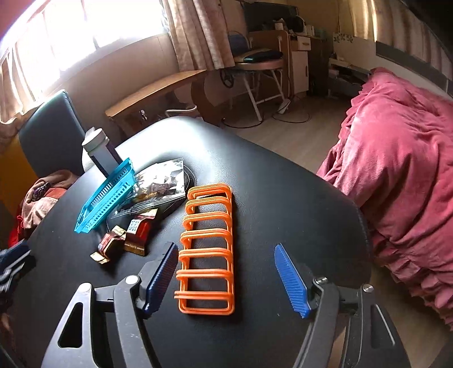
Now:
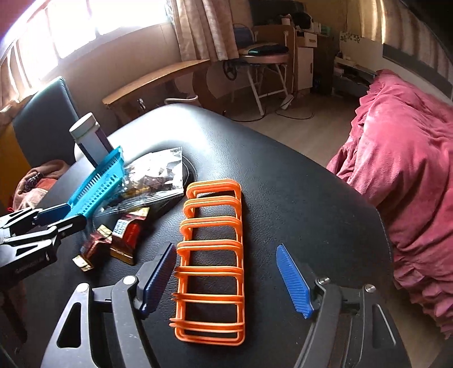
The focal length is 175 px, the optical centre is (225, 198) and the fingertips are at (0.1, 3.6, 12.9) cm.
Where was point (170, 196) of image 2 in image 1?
[174, 199]
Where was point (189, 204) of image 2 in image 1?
[190, 205]
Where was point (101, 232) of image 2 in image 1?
[116, 231]
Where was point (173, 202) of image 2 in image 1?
[177, 204]
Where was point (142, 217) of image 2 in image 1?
[151, 216]
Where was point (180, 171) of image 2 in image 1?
[182, 178]
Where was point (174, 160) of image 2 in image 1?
[177, 169]
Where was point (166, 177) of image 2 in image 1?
[170, 183]
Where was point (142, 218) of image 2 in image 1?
[151, 218]
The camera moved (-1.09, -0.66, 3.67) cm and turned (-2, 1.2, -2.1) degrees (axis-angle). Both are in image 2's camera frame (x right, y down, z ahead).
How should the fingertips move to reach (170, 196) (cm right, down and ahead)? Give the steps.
Same point in image 1: (174, 199)
Lens distortion: small
Without the rotation = (174, 199) rotated by (2, -1.2, 2.1) degrees = (170, 191)
Shift in y = 191 − 196 = -5 px, too small to triangulate
Depth ≈ 17.2 cm
Right of the camera ≈ -5.6 cm
Down from the camera ≈ -0.2 cm
Offset = (right, down, depth) − fingertips = (-5.6, -0.2, 17.2) − (0.1, 3.6, 12.9) = (-5.7, -3.8, 4.3) cm
Between the fingers? no
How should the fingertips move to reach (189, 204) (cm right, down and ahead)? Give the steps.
Same point in image 1: (190, 205)
Lens distortion: small
Without the rotation = (190, 205) rotated by (2, -1.2, 2.1) degrees = (186, 198)
Shift in y = 198 − 204 = -6 px, too small to triangulate
Depth ≈ 14.3 cm
Right of the camera = (x − centre x) × depth / focal length = (189 − 225) × 14.3 / 175 = -2.9 cm
Down from the camera = (y − centre y) × depth / focal length = (204 − 198) × 14.3 / 175 = 0.5 cm
Offset = (right, down, depth) − fingertips = (-2.9, 0.5, 14.3) − (0.1, 3.6, 12.9) = (-3.0, -3.1, 1.4) cm
Between the fingers? no
